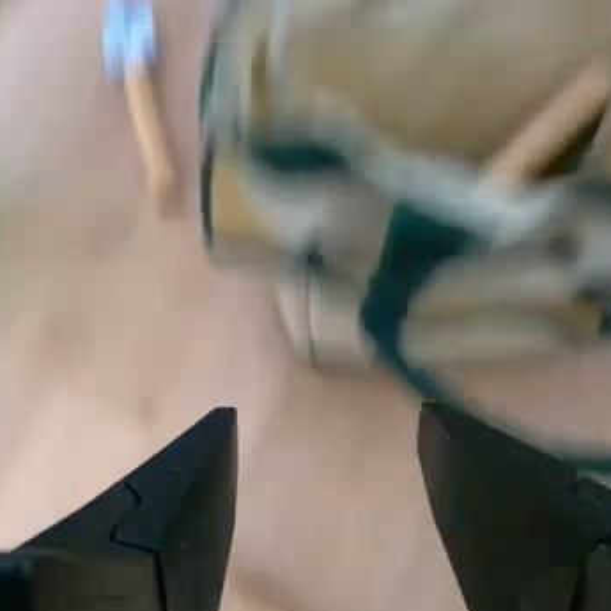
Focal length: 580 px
How far are you from the wooden handle at column 137, row 85? Measure from the fingertips.
A: 0.583 metres
B: 0.131 metres
C: 0.276 metres
D: 0.062 metres
C
